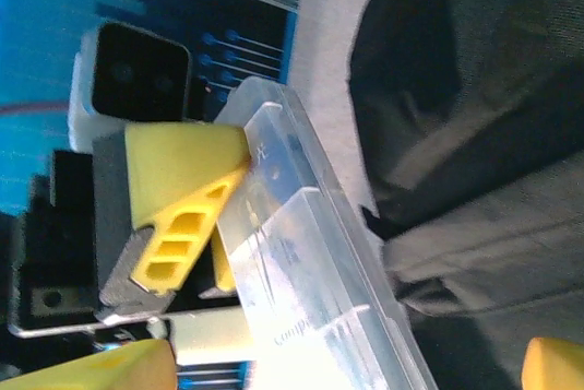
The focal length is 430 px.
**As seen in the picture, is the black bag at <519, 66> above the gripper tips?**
yes

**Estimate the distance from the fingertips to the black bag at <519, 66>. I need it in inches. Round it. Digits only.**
6

